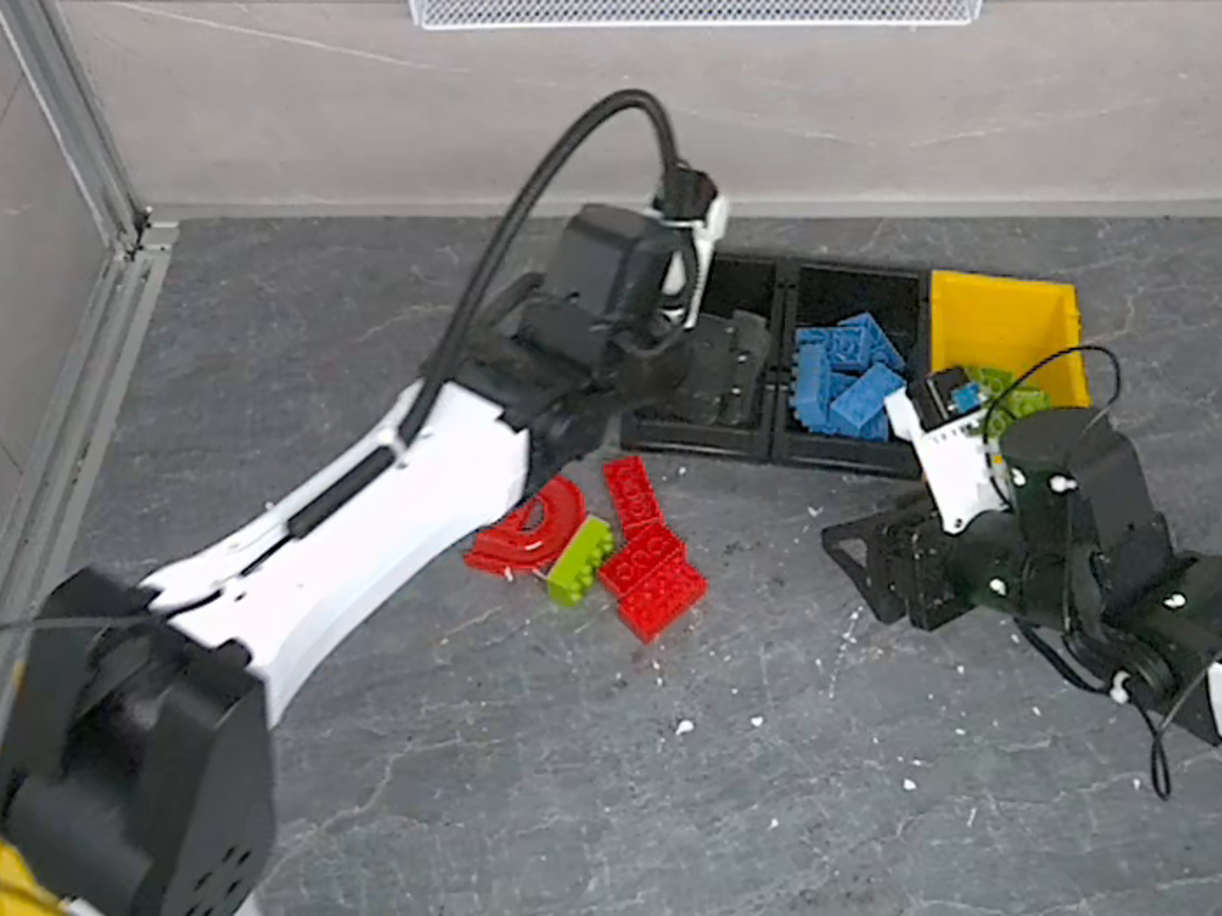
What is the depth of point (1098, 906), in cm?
83.5
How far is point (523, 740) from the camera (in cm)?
90.4
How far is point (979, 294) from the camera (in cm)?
108.6
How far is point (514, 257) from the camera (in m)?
0.618
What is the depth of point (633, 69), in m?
1.143
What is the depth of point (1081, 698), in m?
0.928
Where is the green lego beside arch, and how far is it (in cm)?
(588, 549), 97.1 cm
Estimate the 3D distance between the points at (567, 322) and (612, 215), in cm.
6.1
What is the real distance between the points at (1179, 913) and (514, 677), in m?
0.475
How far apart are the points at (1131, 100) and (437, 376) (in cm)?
82.4
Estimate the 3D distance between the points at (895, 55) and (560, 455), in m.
0.638
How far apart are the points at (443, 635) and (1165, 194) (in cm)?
81.7
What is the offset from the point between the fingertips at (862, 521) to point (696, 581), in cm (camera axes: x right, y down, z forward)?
-10.9, 6.4, 12.1
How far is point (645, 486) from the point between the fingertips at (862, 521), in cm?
22.8
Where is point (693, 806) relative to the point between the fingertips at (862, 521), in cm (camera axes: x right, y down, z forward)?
-11.3, 19.9, 2.2
